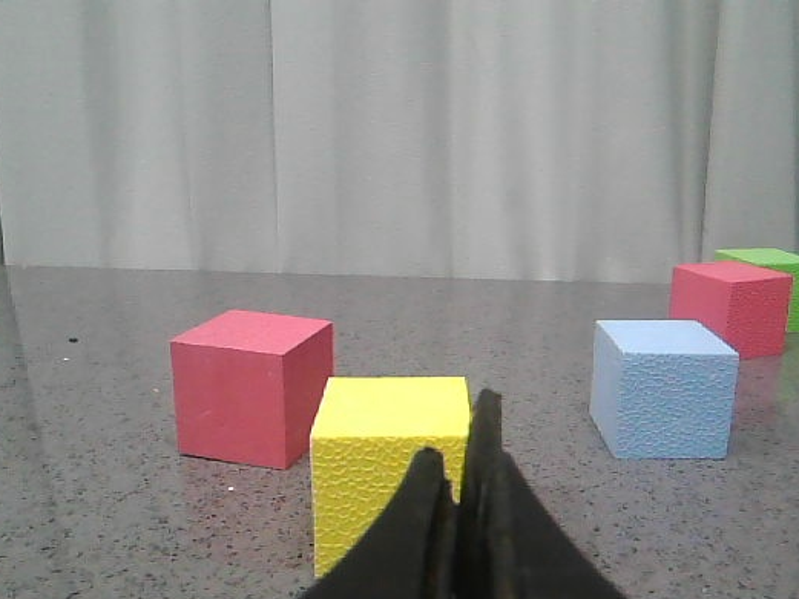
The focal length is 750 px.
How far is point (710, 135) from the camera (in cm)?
73.9
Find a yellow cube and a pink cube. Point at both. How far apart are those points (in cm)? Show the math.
Yellow cube: pixel (374, 422), depth ~ 28.2 cm
Pink cube: pixel (252, 371), depth ~ 36.0 cm
Gap in the image plane ~ 7.0 cm
Depth gap = 36.0 - 28.2 = 7.8 cm
Total distance = sqrt(gap in the image plane**2 + depth gap**2) = sqrt(7.0**2 + 7.8**2) = 10.5 cm
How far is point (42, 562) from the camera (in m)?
0.295
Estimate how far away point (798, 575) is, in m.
0.298
